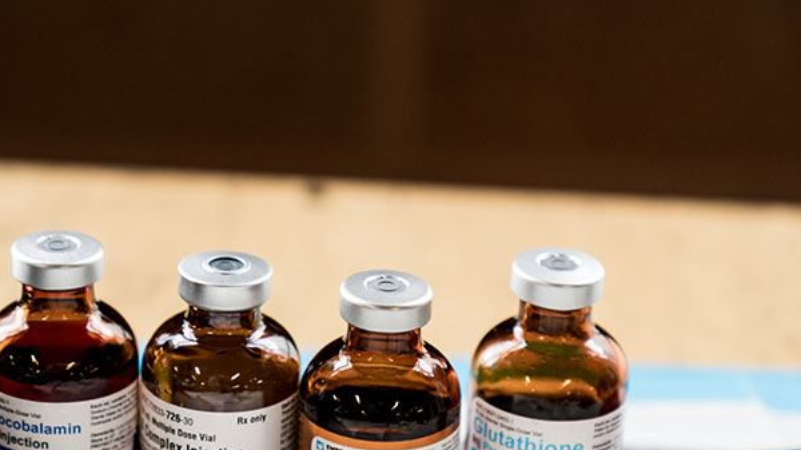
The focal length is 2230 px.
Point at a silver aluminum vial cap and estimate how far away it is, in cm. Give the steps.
Pixel: (557, 278)
Opposite edges: (510, 275), (602, 281)
Apparent size = sqrt((602 - 510)**2 + (281 - 275)**2) = 92 px
True size ~ 2.1 cm
Depth = focal length * true size / apparent size = 2230 * 2.1 / 92 = 50.9 cm
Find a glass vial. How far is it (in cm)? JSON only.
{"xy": [546, 417], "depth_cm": 50.4}
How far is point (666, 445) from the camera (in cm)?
58.3
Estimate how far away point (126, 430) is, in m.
0.512
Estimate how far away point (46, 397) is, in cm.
49.6
